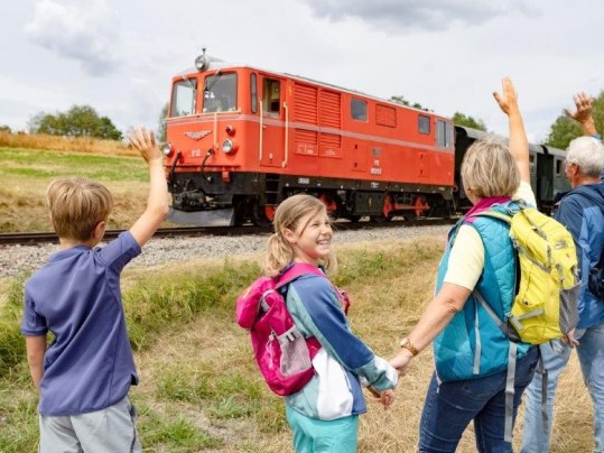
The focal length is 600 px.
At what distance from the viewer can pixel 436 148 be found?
694 inches

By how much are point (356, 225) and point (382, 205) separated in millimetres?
1632

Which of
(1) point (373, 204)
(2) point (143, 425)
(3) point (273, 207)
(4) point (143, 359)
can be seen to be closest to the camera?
(2) point (143, 425)

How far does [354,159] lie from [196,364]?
33.1 ft

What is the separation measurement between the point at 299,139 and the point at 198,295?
696 cm

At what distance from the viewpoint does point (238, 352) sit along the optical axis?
501cm

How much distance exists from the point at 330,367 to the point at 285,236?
0.53 m

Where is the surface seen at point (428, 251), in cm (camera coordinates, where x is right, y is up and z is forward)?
(221, -44, 1037)

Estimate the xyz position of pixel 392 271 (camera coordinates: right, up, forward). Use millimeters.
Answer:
(1326, -663, 8704)

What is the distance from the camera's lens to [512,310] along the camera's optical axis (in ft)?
7.43

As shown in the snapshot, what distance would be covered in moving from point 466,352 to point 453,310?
19 cm

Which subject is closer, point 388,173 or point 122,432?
point 122,432

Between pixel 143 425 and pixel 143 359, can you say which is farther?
pixel 143 359

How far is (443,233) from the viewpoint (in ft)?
44.4

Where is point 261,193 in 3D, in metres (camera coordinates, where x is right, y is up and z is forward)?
(-0.80, 0.66, 11.83)

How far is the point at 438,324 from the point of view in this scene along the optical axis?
7.42 ft

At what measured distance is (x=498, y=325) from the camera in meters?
2.30

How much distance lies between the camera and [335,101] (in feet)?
44.5

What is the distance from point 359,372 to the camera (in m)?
2.21

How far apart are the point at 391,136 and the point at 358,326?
33.9ft

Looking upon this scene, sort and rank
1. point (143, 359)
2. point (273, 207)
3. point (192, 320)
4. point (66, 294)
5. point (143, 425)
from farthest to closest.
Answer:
point (273, 207)
point (192, 320)
point (143, 359)
point (143, 425)
point (66, 294)

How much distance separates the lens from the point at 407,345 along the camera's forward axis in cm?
233

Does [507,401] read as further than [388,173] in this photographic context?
No
